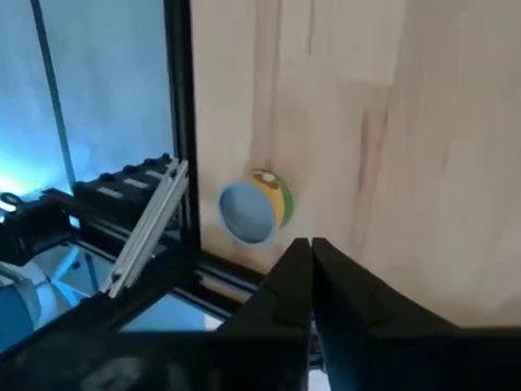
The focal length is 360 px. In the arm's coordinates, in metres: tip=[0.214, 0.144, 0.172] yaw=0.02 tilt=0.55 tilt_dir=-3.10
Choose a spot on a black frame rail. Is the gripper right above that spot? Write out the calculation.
Black frame rail: at (179, 132)
Going straight down, the gripper lands at: (426, 142)
Error right in the image ≈ -0.246 m
Error up in the image ≈ -0.018 m, ignoring height (the point only appears above the landing spot because of the viewpoint)
Image right, in the arm's axes = (cos(yaw), sin(yaw)) = (cos(0.02), sin(0.02)) = (1.000, 0.020)
Image up, in the arm's axes = (-sin(yaw), cos(yaw)) = (-0.020, 1.000)
Move = error right × image right + error up × image up = -0.246 × (1.000, 0.020) + (-0.018) × (-0.020, 1.000) = (-0.246, -0.023) m
Goal = tip + move = (0.214, 0.144) + (-0.246, -0.023) = (-0.032, 0.121) m
Length of the move = √((-0.246)² + (-0.023)²) = 0.247 m
Lined up (within 0.02 m)? 0.247 ≥ 0.02, so no
